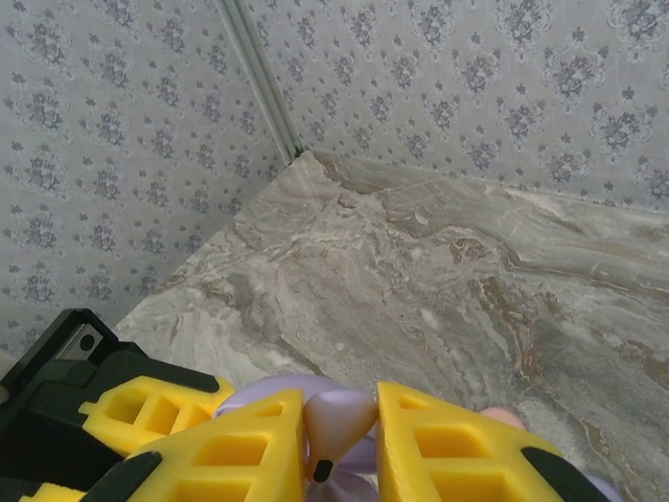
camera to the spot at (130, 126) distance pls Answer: 65.1 centimeters
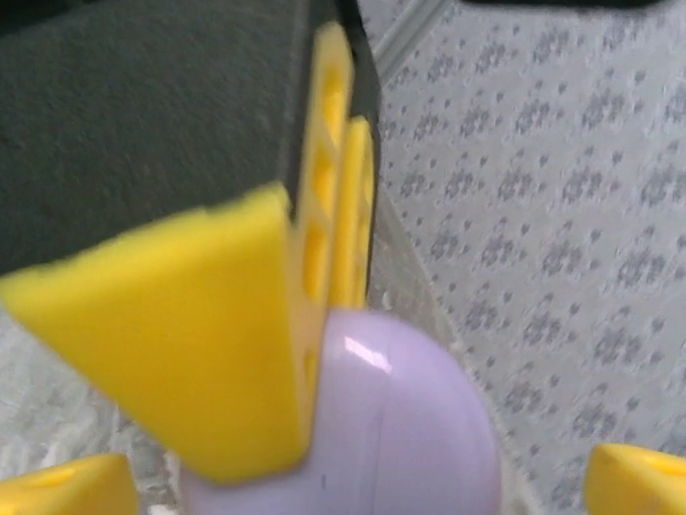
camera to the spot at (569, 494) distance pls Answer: 55.6 centimeters
